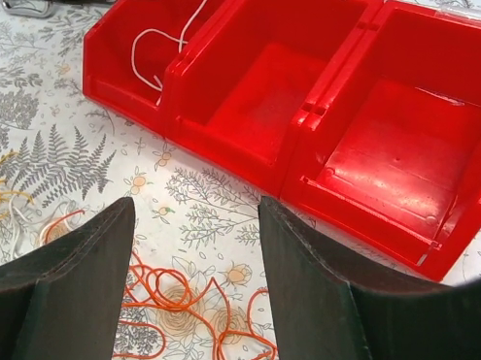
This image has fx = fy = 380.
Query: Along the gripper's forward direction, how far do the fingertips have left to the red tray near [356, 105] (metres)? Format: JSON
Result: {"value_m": 0.167}
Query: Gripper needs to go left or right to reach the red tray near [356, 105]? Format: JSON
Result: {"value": "right"}
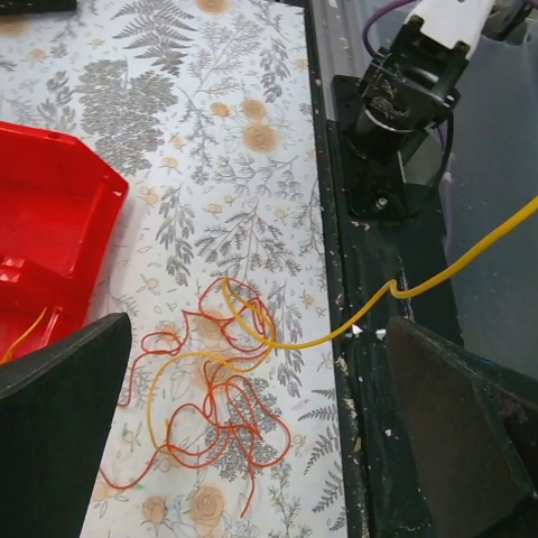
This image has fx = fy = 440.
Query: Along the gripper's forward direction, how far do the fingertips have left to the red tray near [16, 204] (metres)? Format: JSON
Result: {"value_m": 0.221}
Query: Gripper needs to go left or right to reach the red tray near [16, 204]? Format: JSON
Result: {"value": "left"}
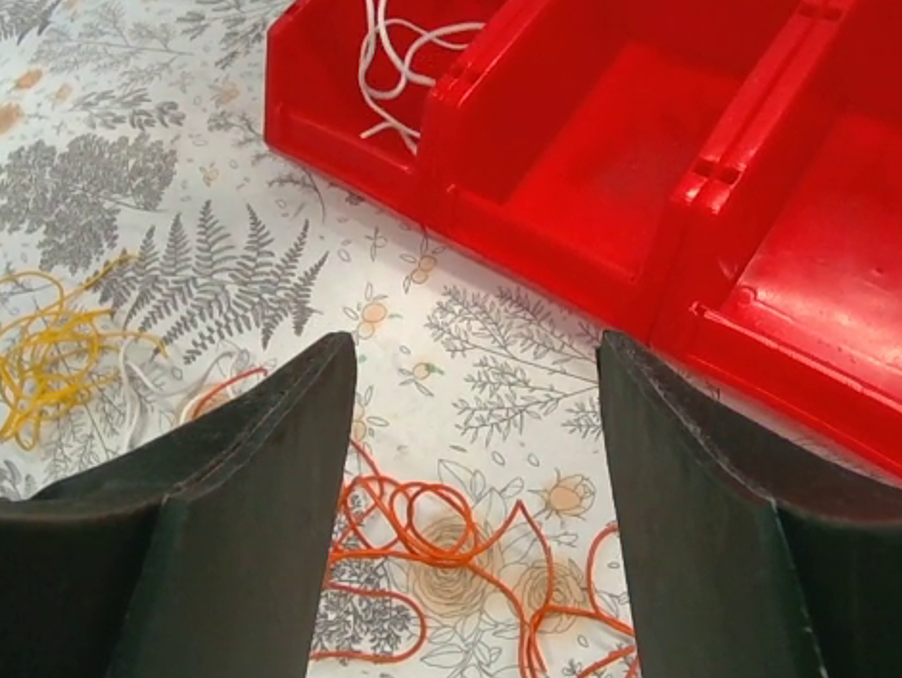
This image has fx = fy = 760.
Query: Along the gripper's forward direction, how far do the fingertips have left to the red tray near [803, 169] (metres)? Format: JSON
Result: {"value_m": 0.176}
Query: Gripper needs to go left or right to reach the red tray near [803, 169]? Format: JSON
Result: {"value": "right"}
